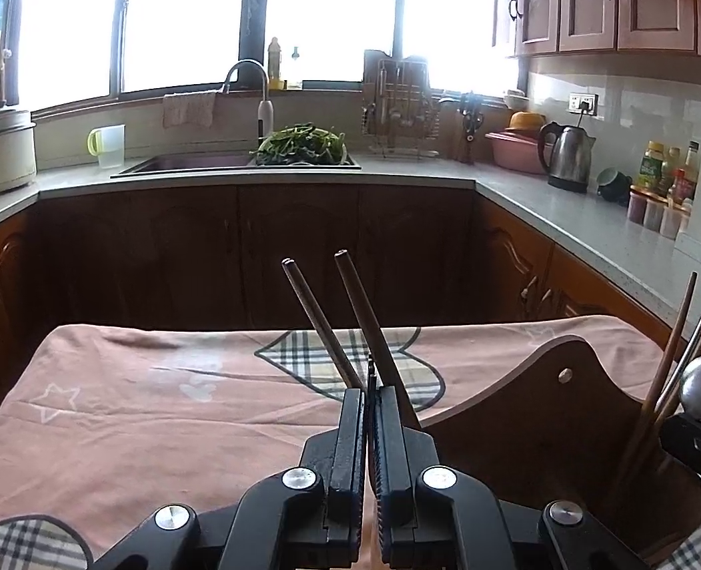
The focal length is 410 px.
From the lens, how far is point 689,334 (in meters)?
0.418

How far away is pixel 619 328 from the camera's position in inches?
19.04

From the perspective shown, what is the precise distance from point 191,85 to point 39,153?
0.806 meters

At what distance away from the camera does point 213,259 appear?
1.211m

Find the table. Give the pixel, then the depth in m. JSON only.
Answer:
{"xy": [131, 424], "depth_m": 0.314}

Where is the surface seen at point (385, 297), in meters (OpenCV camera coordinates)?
(0.111, 0.039, 1.324)

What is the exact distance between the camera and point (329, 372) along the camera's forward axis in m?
0.405

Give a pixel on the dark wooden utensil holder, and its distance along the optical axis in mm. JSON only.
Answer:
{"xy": [545, 430], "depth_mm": 148}

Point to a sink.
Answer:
(198, 165)

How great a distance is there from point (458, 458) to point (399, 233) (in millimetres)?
1113

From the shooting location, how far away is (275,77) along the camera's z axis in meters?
1.484

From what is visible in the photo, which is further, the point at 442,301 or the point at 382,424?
the point at 442,301

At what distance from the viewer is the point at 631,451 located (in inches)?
6.02

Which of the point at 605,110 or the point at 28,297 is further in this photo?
the point at 605,110

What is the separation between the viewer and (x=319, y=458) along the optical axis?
0.285 ft

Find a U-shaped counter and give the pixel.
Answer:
(585, 203)

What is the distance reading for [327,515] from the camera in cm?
7.1

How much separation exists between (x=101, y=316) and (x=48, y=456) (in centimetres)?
114.6

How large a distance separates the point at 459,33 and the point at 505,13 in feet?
1.122

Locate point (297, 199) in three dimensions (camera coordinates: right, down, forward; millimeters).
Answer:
(-152, -246, 1160)

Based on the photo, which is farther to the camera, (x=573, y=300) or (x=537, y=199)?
(x=537, y=199)
